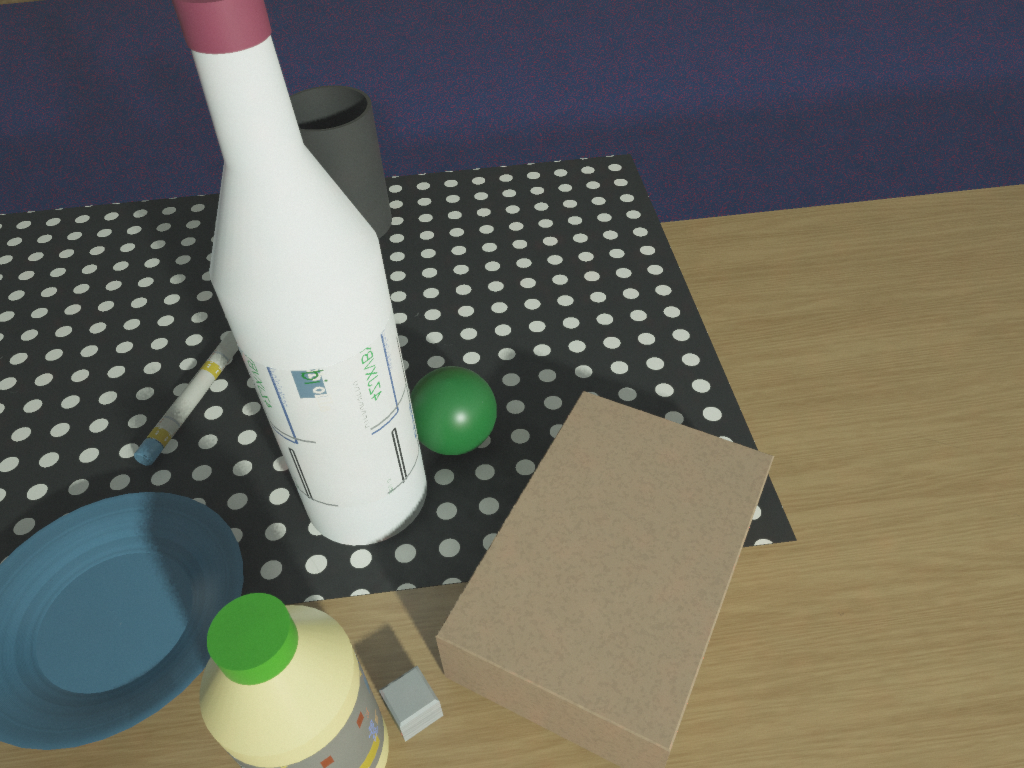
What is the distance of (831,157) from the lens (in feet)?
6.25

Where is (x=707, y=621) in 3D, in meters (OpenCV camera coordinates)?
(0.093, 0.113, 0.365)

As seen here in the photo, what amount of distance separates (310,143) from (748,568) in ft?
1.43

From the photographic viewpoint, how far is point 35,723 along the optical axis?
378 millimetres

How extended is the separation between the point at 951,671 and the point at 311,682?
32.1cm

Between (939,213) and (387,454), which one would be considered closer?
(387,454)

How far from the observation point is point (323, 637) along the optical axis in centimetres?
30.8

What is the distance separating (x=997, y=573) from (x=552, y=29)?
2.41m

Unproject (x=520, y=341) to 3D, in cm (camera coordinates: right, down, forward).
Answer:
(0.6, -3.2, 57.2)

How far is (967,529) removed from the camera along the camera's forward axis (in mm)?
451

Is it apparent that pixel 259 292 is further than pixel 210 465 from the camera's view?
No

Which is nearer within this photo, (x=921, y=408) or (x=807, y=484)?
(x=807, y=484)

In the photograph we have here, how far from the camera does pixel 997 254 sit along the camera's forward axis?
2.044ft

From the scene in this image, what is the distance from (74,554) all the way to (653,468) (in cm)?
34.0

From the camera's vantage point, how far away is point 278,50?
8.040 feet

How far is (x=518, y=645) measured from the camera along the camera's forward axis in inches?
14.17

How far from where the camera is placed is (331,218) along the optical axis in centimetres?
32.0
